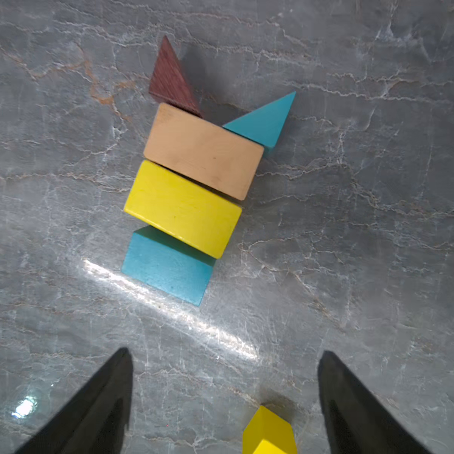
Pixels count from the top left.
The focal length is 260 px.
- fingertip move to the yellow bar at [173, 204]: 1.1 inches left, then 1.3 inches up, then 2.6 inches forward
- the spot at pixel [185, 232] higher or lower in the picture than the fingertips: higher
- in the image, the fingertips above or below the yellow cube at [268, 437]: above
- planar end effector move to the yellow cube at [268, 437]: 1.1 inches right, then 3.7 inches down
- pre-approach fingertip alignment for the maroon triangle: 1.1 inches left, then 3.4 inches up
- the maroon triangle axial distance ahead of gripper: 3.4 inches
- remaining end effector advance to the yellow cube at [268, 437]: 0.9 inches
